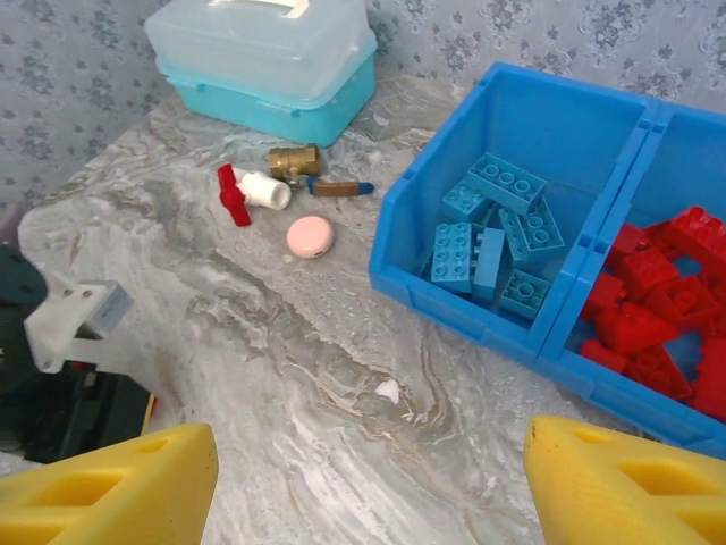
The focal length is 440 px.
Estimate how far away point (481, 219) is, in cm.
43.0
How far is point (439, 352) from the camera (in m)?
0.390
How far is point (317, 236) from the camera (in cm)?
45.7
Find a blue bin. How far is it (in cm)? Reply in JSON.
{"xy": [454, 304], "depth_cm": 35.1}
